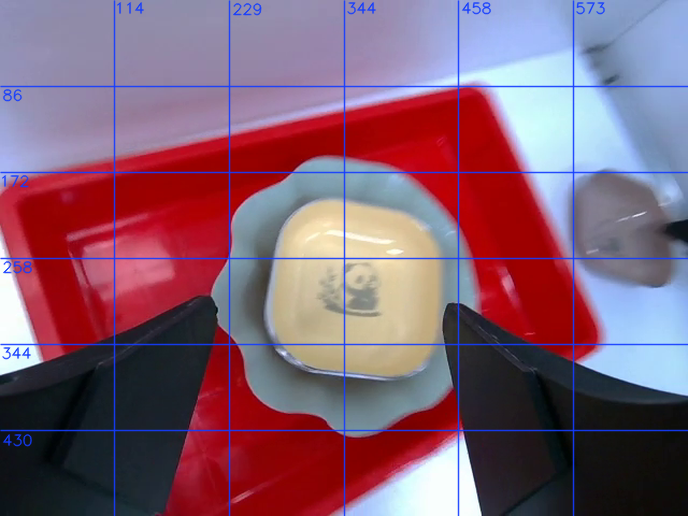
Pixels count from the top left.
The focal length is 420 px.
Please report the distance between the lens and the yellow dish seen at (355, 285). 377 mm
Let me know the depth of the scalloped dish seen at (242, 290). 325 mm
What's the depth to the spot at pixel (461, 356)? 126 mm
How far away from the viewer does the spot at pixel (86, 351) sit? 95 mm
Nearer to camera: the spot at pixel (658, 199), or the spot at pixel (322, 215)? The spot at pixel (322, 215)
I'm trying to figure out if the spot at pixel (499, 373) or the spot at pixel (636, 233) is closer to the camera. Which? The spot at pixel (499, 373)
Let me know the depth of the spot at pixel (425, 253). 374 mm
